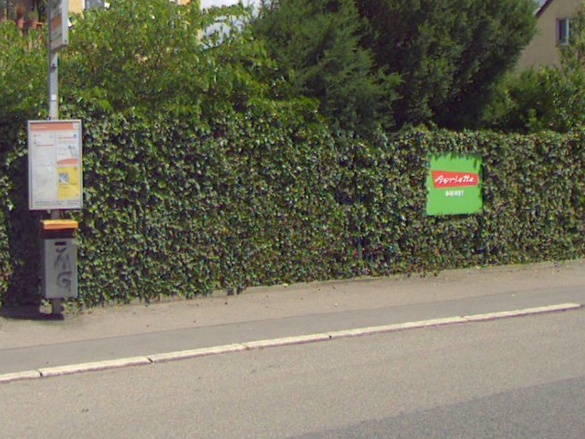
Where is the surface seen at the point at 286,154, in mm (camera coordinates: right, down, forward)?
(-91, -740, 10961)

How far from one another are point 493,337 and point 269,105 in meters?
3.67

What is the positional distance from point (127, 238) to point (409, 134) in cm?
470

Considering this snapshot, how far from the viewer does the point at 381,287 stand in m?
11.1

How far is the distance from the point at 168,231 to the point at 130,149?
1.00 meters

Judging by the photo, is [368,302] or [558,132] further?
[558,132]

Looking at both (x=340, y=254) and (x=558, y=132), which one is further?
(x=558, y=132)

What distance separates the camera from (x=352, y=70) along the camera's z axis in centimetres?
1178

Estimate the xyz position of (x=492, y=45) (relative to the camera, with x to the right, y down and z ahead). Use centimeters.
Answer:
(276, -240, 1358)

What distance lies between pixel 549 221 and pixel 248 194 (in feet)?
20.3

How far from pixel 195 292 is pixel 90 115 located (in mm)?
2200

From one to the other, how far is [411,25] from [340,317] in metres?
4.71

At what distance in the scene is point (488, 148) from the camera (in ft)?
45.2

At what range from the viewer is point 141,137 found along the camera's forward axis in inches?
371

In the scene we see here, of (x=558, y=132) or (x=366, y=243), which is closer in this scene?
(x=366, y=243)

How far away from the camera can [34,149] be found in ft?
27.5

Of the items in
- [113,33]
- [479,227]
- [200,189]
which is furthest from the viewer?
[479,227]

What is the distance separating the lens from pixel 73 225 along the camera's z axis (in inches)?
357

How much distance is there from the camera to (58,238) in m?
8.32

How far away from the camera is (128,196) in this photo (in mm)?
9499

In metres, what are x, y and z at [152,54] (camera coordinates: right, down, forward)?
(-1.63, -1.86, 10.42)

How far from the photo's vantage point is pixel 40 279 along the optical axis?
8280mm

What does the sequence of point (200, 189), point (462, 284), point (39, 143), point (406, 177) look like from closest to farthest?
1. point (39, 143)
2. point (200, 189)
3. point (462, 284)
4. point (406, 177)
